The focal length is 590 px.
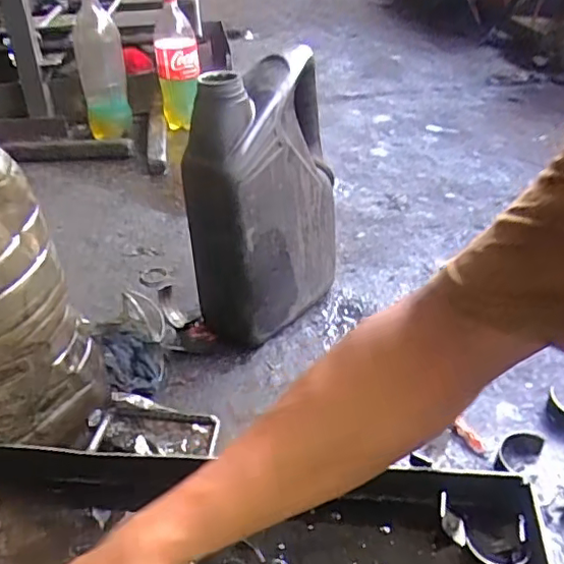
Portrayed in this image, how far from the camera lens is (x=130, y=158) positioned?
53.22 inches

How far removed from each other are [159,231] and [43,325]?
54.5 cm

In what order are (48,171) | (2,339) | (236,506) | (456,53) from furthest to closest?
(456,53) → (48,171) → (2,339) → (236,506)

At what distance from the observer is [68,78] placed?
1.827m

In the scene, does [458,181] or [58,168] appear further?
[58,168]

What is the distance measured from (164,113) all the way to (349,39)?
895mm

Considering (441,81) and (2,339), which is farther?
(441,81)

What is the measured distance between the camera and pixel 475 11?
214.5 cm

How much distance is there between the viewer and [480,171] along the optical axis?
1.218m

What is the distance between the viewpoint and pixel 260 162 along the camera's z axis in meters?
0.660

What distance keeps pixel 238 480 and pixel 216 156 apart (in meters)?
0.388

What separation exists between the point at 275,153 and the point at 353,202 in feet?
1.549

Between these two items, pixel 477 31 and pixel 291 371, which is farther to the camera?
pixel 477 31

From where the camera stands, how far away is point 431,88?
165.8cm

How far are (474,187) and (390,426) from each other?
89.9 cm

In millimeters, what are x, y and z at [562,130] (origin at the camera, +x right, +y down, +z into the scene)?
(650, -350, 1360)

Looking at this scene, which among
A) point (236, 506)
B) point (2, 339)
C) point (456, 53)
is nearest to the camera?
point (236, 506)

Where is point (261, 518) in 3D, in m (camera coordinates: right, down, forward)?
(-0.013, 0.146, 0.362)

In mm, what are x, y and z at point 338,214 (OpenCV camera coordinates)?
(104, -124, 1076)

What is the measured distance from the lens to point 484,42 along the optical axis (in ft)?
6.546

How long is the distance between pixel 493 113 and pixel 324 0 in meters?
1.218

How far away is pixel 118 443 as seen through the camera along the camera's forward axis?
63.0 cm

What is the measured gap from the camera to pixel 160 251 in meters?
1.030
